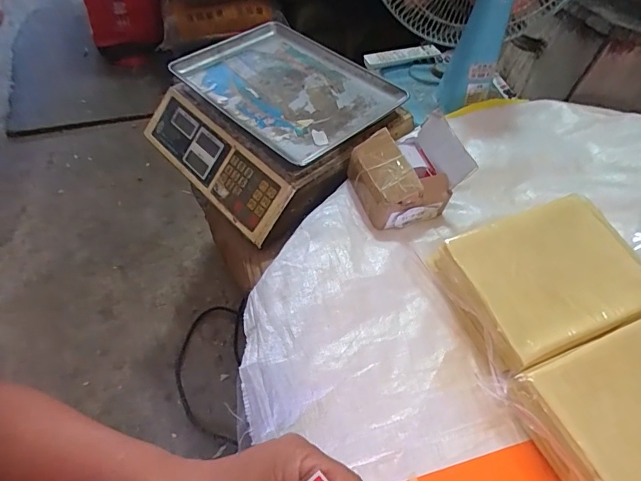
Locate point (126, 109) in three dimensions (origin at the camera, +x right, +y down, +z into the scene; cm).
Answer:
(-67.7, -45.6, 144.4)

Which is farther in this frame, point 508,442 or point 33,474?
point 508,442

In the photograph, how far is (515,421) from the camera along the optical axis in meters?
0.413

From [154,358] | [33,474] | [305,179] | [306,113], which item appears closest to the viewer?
[33,474]

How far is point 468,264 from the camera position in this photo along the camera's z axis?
1.505 feet

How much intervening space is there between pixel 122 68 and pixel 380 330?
5.171 ft

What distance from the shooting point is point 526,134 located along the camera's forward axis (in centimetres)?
65.2

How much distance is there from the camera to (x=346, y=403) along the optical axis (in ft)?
1.320

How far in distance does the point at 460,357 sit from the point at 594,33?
63.6 centimetres

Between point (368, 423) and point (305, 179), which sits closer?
point (368, 423)

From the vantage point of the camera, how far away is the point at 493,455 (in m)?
0.391

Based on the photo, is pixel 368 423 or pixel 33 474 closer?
pixel 33 474

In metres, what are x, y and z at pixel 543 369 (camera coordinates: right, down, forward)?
(0.218, 0.126, 0.404)

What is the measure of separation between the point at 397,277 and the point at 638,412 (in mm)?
255

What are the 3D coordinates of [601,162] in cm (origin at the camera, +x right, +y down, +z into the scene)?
(42.0, -11.6, 61.9)

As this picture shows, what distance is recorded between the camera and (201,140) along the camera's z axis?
0.653 m

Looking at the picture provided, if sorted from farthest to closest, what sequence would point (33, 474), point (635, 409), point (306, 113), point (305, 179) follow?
point (306, 113)
point (305, 179)
point (635, 409)
point (33, 474)

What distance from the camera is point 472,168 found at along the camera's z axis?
0.504m

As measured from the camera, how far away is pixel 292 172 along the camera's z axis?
571 millimetres

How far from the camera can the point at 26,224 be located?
1145mm

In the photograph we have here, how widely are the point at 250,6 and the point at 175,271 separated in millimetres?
889

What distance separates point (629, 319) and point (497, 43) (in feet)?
1.528

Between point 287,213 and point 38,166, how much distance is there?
1.112 meters
